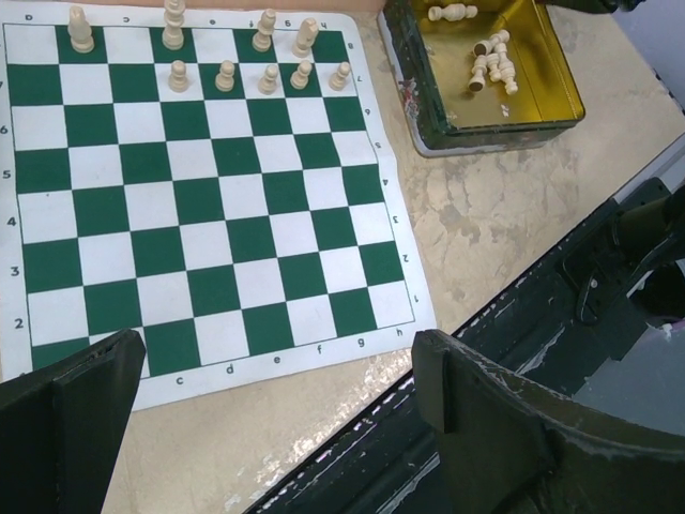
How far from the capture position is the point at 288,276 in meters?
0.38

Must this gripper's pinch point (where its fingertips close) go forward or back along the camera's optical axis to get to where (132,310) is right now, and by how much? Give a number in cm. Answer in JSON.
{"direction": "forward", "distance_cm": 17.9}

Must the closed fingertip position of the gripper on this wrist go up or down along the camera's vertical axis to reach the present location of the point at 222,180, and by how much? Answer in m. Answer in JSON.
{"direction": "up", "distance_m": 0.090}

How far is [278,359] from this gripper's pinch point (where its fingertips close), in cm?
21.8

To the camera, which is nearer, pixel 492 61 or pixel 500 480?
pixel 500 480

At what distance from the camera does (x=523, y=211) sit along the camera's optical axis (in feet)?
1.60

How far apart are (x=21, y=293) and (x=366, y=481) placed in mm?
288

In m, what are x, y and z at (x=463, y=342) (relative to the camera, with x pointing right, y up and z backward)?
(0.107, -0.076, -0.418)

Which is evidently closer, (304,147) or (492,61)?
(304,147)

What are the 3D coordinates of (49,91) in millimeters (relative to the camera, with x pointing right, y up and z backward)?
(-231, 130, -344)

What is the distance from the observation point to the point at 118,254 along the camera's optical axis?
0.33 metres

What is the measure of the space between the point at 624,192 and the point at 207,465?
0.53m

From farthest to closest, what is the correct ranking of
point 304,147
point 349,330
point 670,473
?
point 304,147
point 349,330
point 670,473

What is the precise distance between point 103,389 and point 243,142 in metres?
0.31

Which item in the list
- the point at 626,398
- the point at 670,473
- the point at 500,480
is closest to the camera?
the point at 670,473

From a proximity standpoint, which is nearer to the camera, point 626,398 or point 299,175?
point 299,175

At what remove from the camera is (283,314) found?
36.7 cm

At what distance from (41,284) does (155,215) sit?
3.71 inches

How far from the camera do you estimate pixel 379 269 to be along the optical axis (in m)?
0.41

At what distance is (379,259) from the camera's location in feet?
1.35

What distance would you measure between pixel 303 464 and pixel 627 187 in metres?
0.47

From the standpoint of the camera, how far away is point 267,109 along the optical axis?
0.41 meters

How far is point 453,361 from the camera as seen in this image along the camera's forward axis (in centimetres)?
12.0

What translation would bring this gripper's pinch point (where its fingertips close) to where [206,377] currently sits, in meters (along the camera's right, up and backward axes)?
(-0.082, -0.063, -0.186)

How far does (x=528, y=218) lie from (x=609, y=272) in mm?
98

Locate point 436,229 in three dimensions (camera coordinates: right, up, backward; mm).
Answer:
(87, 26, -442)

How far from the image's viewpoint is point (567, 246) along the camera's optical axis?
49.2cm
